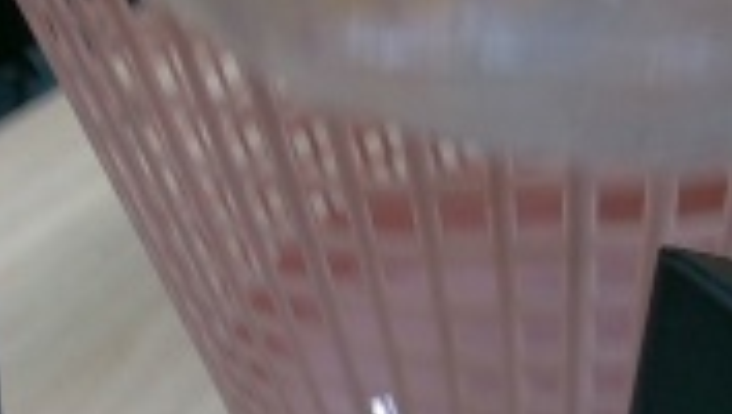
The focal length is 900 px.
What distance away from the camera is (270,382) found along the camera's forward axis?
19.7 cm

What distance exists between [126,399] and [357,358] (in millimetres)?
186

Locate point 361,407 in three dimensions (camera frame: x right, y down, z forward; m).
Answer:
(-0.001, 0.042, 0.186)

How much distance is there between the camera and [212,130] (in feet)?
0.50

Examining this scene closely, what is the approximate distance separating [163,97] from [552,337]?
0.260 ft

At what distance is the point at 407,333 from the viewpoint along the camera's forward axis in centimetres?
16.8

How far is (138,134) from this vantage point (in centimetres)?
16.6

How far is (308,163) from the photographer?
14.8cm

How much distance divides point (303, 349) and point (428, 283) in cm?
4.1

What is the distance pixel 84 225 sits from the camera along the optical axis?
1.502 feet

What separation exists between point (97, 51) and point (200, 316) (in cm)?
6.7

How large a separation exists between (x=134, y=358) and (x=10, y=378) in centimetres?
5.5

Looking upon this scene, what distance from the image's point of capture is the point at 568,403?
169 millimetres

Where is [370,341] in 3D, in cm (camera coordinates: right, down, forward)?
(0.0, 2.6, 17.3)

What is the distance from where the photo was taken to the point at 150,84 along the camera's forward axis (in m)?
0.15

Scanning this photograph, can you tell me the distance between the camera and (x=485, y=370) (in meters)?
0.17

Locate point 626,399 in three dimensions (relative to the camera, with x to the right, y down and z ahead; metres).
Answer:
(0.047, 0.035, 0.168)
